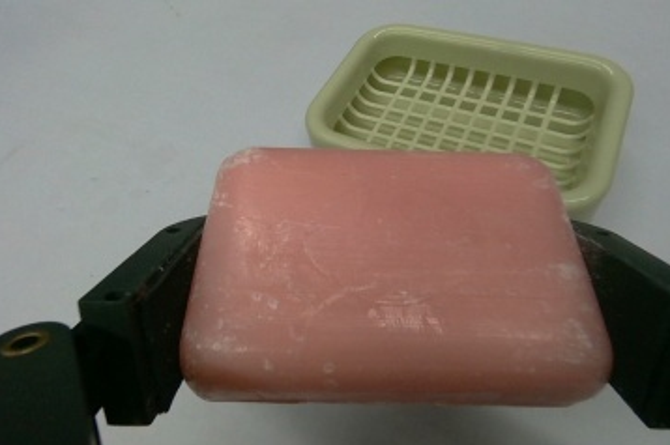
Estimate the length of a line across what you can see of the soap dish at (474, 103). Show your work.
Real size: about 11.9 cm
Edge pixels: (338, 68), (617, 146)
Size in the image = sqrt((617 - 338)^2 + (146 - 68)^2) = 290 px
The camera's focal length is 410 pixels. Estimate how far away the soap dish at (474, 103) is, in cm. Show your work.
Depth = focal length * real size / size in the image = 410 * 11.9 / 290 = 16.8 cm
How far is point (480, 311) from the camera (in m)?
0.068
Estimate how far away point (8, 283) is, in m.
0.193
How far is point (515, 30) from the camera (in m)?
0.234
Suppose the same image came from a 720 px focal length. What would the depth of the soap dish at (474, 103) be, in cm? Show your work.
Depth = focal length * real size / size in the image = 720 * 11.9 / 290 = 29.5 cm
